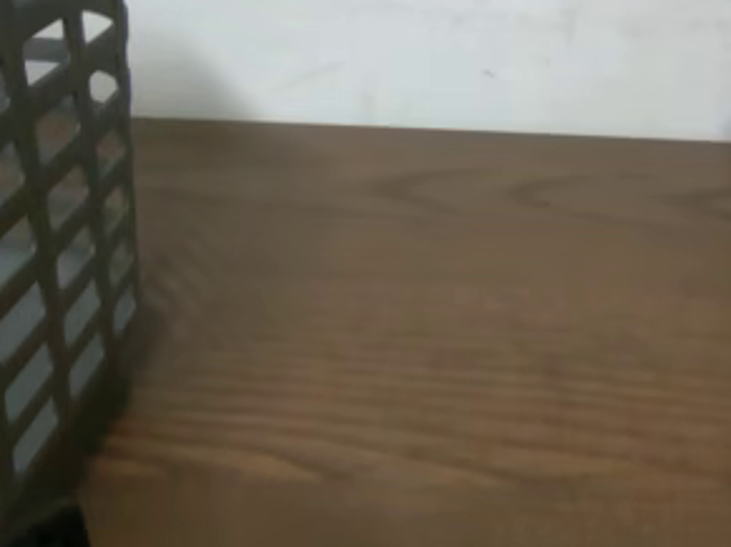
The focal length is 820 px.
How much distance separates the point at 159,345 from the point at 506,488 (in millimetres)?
178

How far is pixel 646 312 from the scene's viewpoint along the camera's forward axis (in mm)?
403

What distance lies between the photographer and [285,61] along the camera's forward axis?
578mm

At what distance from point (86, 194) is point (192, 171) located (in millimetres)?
262

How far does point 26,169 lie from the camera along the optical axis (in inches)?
9.44

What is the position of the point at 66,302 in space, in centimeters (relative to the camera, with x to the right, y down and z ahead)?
(-9.5, 0.9, 27.7)

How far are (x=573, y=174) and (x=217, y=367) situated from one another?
0.275 m

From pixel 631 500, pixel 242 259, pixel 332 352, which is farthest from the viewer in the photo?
pixel 242 259

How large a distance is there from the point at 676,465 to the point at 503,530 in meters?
0.079

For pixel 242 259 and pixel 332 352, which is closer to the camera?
pixel 332 352

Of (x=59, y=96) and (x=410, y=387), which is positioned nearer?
(x=59, y=96)

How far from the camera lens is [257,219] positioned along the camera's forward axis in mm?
491

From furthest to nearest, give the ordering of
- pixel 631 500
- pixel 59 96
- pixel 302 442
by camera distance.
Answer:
pixel 302 442 > pixel 631 500 > pixel 59 96

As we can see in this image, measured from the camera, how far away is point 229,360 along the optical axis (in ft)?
1.261

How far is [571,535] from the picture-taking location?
294 millimetres

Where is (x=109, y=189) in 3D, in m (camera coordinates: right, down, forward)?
(-0.088, -0.030, 0.300)

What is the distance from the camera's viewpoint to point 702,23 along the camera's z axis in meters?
0.528

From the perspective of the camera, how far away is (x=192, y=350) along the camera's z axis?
39.3 cm

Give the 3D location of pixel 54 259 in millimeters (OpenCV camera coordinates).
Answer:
(-94, -4, 264)

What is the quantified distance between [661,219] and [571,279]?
0.311 feet

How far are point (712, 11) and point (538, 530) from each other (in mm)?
393

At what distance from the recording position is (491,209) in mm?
494

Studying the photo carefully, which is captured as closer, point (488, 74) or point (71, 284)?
point (71, 284)
